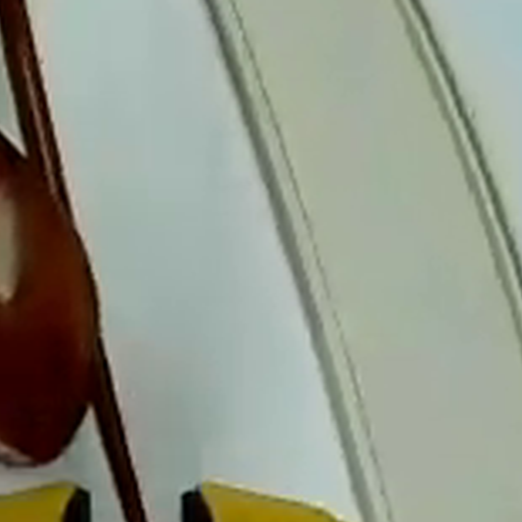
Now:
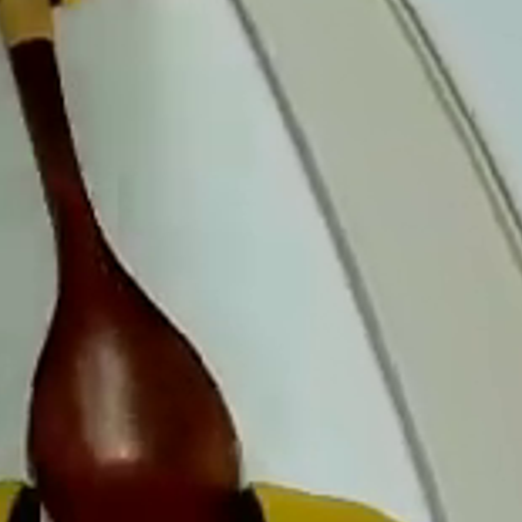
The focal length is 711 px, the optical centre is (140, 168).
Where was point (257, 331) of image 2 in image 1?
[135, 159]
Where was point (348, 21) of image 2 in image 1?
out of view
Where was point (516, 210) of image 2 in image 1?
[444, 57]
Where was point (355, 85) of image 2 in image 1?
out of view
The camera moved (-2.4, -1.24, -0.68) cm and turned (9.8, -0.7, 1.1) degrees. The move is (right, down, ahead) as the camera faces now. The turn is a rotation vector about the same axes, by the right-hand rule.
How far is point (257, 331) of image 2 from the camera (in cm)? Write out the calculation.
Same point in image 1: (135, 159)
Lens distortion: too large to triangulate
Depth ≈ 14.8 cm
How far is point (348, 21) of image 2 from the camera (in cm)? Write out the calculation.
Same point in image 1: out of view, so can't triangulate
Depth ≈ 19.7 cm
